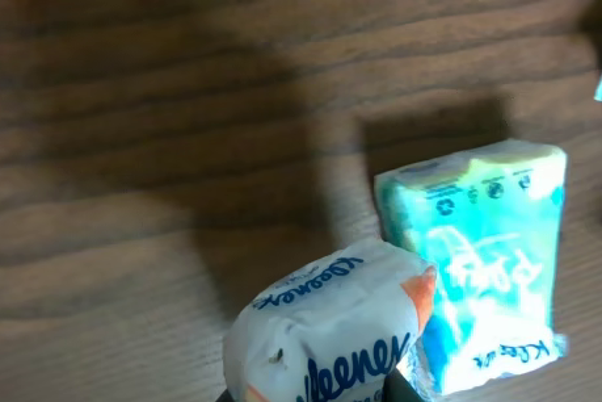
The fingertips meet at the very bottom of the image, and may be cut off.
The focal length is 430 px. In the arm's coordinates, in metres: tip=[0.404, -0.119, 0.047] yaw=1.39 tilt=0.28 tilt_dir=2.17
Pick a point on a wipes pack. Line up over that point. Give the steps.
Wipes pack: pixel (324, 334)
Spot straight below the gripper: (309, 388)
Gap right in the picture ≈ -0.001 m
Gap up in the picture ≈ 0.023 m
Picture right, in the arm's axes = (cos(yaw), sin(yaw)) = (cos(1.39), sin(1.39)) = (0.180, 0.984)
Picture up, in the arm's axes = (-sin(yaw), cos(yaw)) = (-0.984, 0.180)
Move = gap right × picture right + gap up × picture up = -0.001 × (0.180, 0.984) + 0.023 × (-0.984, 0.180) = (-0.023, 0.003) m
Target = tip + move = (0.404, -0.119) + (-0.023, 0.003) = (0.381, -0.116) m
Length of the move = √((-0.023)² + 0.003²) = 0.023 m
Lined up before moving (within 0.02 m)? 0.023 ≥ 0.02, so no
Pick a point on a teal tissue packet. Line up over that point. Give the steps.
Teal tissue packet: pixel (470, 204)
Spot straight below the gripper: (309, 388)
Gap right in the picture ≈ 0.049 m
Gap up in the picture ≈ 0.036 m
Picture right, in the arm's axes = (cos(yaw), sin(yaw)) = (cos(1.39), sin(1.39)) = (0.180, 0.984)
Picture up, in the arm's axes = (-sin(yaw), cos(yaw)) = (-0.984, 0.180)
Move = gap right × picture right + gap up × picture up = 0.049 × (0.180, 0.984) + 0.036 × (-0.984, 0.180) = (-0.027, 0.055) m
Target = tip + move = (0.404, -0.119) + (-0.027, 0.055) = (0.377, -0.064) m
Length of the move = √((-0.027)² + 0.055²) = 0.061 m
Lined up before moving (within 0.02 m)? 0.061 ≥ 0.02, so no
